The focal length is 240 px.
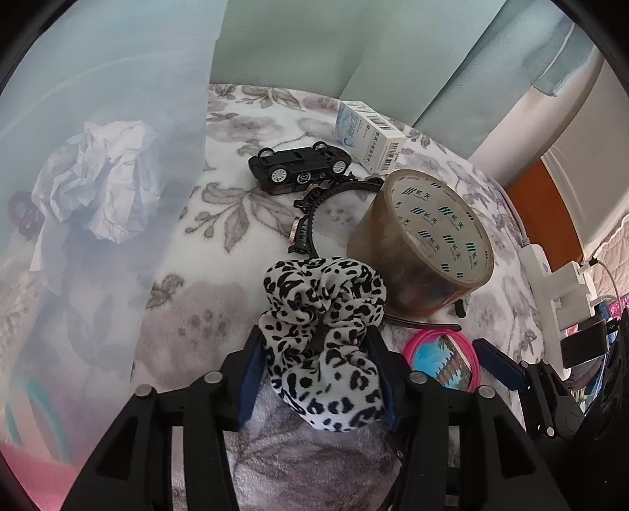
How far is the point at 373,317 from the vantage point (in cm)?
10.9

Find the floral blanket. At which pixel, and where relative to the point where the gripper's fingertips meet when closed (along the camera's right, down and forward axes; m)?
[220, 236], offset (-0.057, -0.055, 0.010)

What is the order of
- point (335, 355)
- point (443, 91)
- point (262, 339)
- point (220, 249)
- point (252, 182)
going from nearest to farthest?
point (335, 355) → point (262, 339) → point (220, 249) → point (252, 182) → point (443, 91)

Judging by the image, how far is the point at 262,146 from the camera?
0.190 meters

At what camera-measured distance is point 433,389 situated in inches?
2.71

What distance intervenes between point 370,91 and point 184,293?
289mm

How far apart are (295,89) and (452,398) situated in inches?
12.93

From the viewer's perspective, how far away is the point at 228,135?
189mm

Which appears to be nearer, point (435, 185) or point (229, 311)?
point (229, 311)

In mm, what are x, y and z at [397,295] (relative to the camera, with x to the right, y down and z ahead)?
(46, 14, 127)

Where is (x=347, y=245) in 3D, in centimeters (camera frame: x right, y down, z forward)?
(2.3, -1.6, 15.9)

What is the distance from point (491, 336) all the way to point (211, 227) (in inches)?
9.10

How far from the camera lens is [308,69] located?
0.214m

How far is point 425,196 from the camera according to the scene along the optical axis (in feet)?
0.506

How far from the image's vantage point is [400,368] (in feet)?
0.273

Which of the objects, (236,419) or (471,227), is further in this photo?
(471,227)

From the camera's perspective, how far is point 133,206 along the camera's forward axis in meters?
0.091
